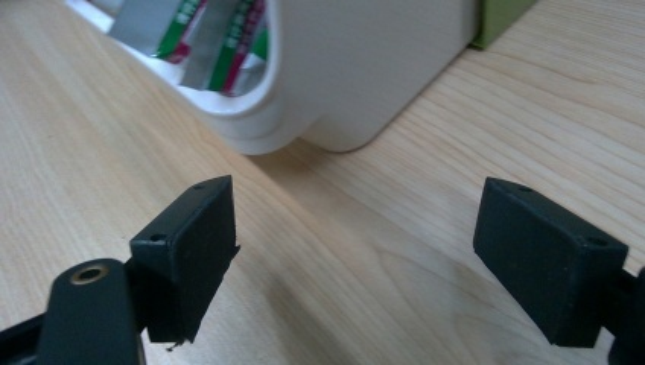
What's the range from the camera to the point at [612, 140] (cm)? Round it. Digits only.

13

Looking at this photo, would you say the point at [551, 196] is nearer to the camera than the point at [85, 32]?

yes

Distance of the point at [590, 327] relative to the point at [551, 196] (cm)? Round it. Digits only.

7

